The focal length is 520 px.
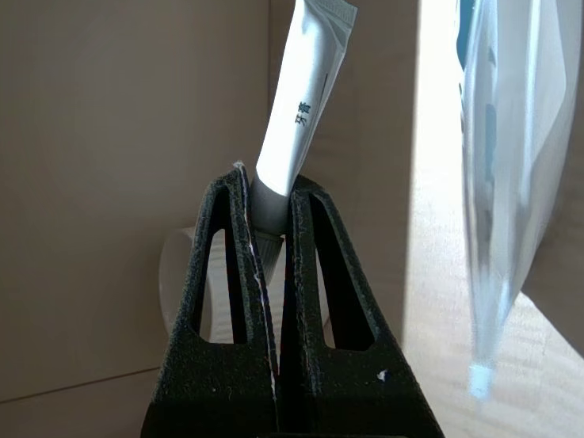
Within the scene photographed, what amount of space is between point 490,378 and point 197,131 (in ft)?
0.867

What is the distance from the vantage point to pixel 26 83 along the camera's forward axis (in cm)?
33.0

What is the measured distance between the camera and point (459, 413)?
29.6 centimetres

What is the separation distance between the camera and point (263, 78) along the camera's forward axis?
17.02 inches

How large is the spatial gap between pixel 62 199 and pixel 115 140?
0.191 feet

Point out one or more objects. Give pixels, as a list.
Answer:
- small white tube (304, 95)

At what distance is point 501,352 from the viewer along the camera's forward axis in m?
0.274

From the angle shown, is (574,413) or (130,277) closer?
(574,413)

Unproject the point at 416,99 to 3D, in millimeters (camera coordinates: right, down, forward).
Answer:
(72, -71, 312)

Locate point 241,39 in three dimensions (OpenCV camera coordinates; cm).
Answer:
(-4.2, -14.7, 41.5)

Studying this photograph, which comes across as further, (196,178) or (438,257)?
(196,178)

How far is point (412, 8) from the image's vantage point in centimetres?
31.0

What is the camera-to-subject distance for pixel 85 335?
379mm

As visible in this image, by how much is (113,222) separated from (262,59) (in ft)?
0.598

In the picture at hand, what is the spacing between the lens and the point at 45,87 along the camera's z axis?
1.107 feet

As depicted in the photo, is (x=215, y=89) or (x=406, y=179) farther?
(x=215, y=89)

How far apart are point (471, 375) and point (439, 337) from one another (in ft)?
0.084

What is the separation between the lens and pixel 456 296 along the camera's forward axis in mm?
294
